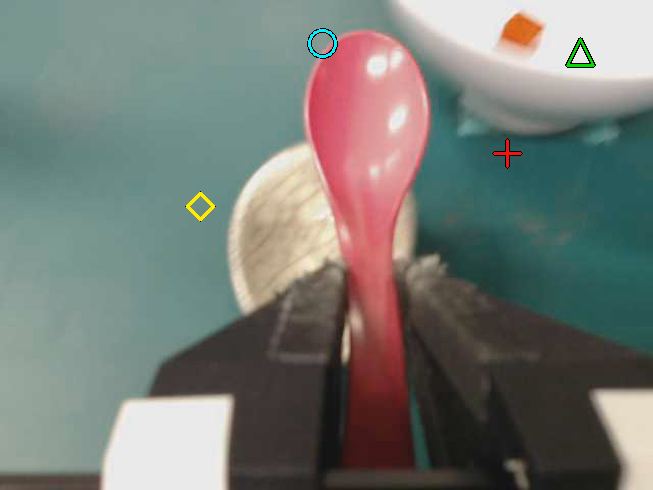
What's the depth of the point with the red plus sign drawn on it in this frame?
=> Around 280 millimeters.
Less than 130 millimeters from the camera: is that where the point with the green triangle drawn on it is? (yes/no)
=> No.
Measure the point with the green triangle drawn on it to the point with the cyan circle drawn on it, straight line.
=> Around 117 millimeters.
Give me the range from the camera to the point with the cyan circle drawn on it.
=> Around 319 millimeters.
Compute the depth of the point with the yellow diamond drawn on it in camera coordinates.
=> Around 267 millimeters.
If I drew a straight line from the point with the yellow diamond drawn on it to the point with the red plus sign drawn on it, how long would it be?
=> Around 130 millimeters.
